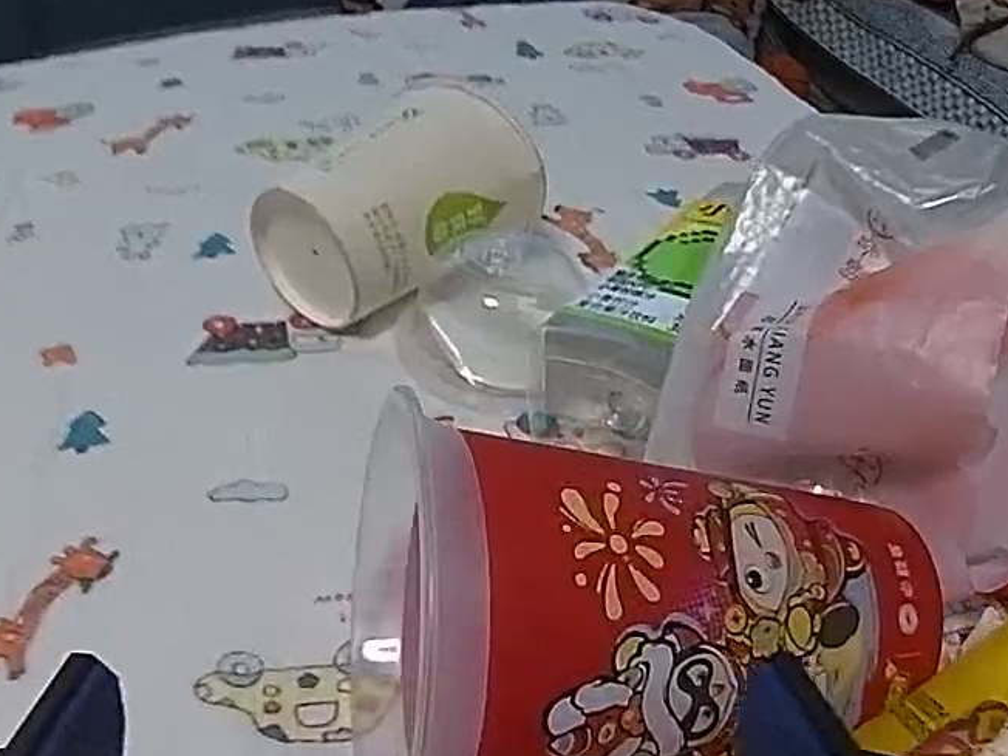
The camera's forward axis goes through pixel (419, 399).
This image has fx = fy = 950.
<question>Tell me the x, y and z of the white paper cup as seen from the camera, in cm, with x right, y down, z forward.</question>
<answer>0.8, -8.5, 30.9</answer>
